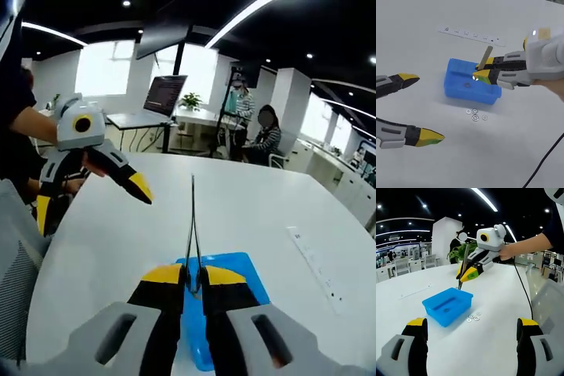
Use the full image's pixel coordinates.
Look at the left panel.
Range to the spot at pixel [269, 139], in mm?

1783 millimeters

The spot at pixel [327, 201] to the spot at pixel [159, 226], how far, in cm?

78.2 centimeters

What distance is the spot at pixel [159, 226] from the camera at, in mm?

342 millimeters

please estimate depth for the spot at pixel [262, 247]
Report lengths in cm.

32.8 centimeters

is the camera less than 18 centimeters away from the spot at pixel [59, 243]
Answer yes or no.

no

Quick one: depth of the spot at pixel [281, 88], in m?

3.179 meters

